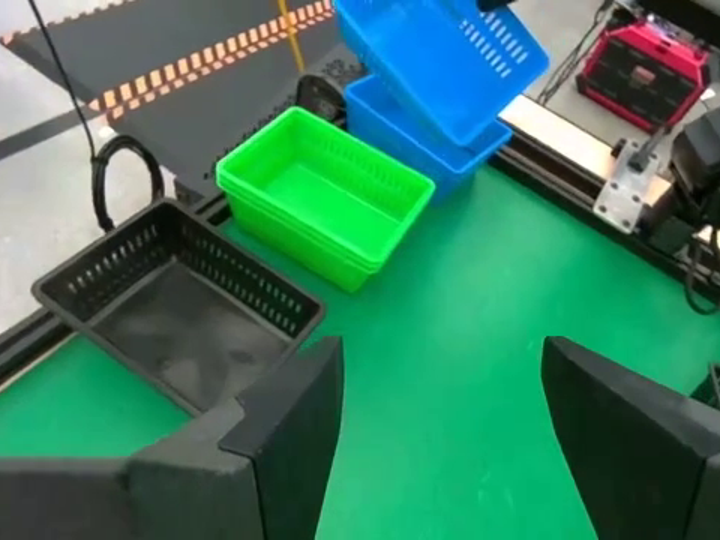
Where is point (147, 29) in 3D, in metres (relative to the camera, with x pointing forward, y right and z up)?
(2.022, -0.849, 0.970)

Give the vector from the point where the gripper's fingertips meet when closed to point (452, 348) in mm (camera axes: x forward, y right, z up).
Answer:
(307, 61, -48)

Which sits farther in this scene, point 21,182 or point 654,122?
point 654,122

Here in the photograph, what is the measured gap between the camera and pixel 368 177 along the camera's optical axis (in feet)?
1.478

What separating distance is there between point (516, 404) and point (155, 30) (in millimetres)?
2176

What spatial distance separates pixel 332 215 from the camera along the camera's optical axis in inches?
18.13

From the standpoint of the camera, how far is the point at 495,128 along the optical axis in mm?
510

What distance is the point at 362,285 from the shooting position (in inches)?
17.21

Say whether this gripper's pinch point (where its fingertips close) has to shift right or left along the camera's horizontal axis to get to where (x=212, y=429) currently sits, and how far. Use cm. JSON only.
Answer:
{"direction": "left", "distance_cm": 3.9}

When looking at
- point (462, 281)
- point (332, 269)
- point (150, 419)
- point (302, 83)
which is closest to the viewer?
point (150, 419)

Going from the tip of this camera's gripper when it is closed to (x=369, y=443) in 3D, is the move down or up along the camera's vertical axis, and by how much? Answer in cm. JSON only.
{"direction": "down", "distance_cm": 10.7}

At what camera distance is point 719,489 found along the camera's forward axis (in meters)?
0.051

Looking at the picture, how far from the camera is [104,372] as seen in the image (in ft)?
1.162

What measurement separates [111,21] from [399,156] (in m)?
2.032

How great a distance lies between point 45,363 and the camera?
351 mm

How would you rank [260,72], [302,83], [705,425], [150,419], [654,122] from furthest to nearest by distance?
[654,122] → [260,72] → [302,83] → [150,419] → [705,425]

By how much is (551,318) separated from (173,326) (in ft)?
1.093

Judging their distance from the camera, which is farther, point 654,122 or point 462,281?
point 654,122

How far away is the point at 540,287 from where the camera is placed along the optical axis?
473mm

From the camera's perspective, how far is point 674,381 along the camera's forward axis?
0.436 metres

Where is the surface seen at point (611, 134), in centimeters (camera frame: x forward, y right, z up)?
(223.9, 120.8, 65.3)

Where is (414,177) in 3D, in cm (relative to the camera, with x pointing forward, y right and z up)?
(42.6, 4.9, 8.1)

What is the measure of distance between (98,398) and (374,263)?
0.213 meters

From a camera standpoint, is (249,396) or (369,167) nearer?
(249,396)

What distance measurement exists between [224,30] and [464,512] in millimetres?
2237

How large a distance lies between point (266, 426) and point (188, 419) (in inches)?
12.19

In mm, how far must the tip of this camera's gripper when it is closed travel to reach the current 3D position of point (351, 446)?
269
